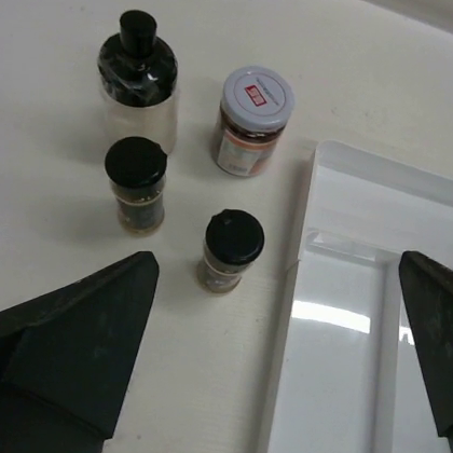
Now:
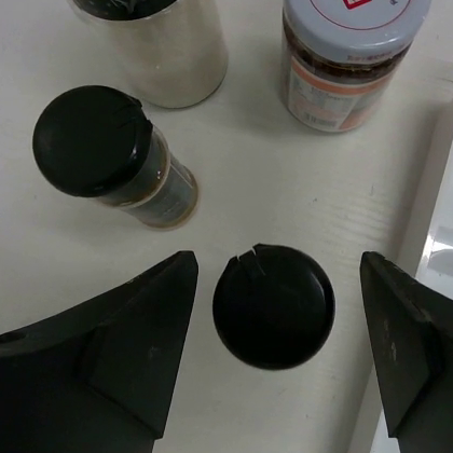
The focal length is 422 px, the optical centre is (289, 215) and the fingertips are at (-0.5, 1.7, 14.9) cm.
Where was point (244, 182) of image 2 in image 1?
[191, 207]
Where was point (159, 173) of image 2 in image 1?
[159, 189]
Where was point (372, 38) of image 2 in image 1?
[267, 119]
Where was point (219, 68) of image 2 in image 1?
[174, 139]
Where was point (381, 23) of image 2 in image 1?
[271, 113]
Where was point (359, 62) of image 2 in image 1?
[261, 130]
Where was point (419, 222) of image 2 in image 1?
[298, 223]
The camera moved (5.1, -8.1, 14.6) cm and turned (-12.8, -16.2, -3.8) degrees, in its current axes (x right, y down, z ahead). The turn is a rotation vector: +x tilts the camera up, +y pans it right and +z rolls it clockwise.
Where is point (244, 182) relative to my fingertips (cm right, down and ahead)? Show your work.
Match in image 1: (191, 207)
Lens distortion: small
With the camera's turn undone = (191, 207) rotated by (12.8, 16.2, 3.8) degrees = (315, 109)
Parallax in y = 109 − 182 = -73 px
Pixels from centre = 109 − 215 = -106 px
Depth = (focal length × move down − pixels from centre × move ahead) / parallax = (422 × (-8.1) − (-106) × 14.6) / (-73) = (-3418.2 − (-1547.6)) / (-73) = -1870.6 / (-73) = 25.6 cm
Right of the camera = (x − centre x) × depth / focal length = (244 − 289) × 25.6 / 422 = -2.7 cm
Down from the camera = (y − centre y) × depth / focal length = (182 − 215) × 25.6 / 422 = -2.0 cm
From the fingertips = (right, down, depth) − fingertips = (-2.7, -2.0, 25.6) − (-0.5, 1.7, 14.9) = (-2.2, -3.7, 10.7) cm
Is that point where the fingertips would close? no
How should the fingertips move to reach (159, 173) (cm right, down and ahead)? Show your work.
Match in image 1: (159, 189)
Lens distortion: small
With the camera's turn undone = (159, 189) rotated by (12.8, 16.2, 3.8) degrees = (285, 90)
Parallax in x = 285 − 159 = 126 px
Pixels from centre = 285 − 289 = -4 px
Depth = (focal length × move right − pixels from centre × move ahead) / parallax = (422 × 5.1 − (-4) × 14.6) / 126 = (2152.2 − (-58.4)) / 126 = 2210.6 / 126 = 17.5 cm
Right of the camera = (x − centre x) × depth / focal length = (159 − 289) × 17.5 / 422 = -5.4 cm
Down from the camera = (y − centre y) × depth / focal length = (173 − 215) × 17.5 / 422 = -1.7 cm
From the fingertips = (right, down, depth) − fingertips = (-5.4, -1.7, 17.5) − (-0.5, 1.7, 14.9) = (-4.9, -3.4, 2.6) cm
Is that point where the fingertips would close? no
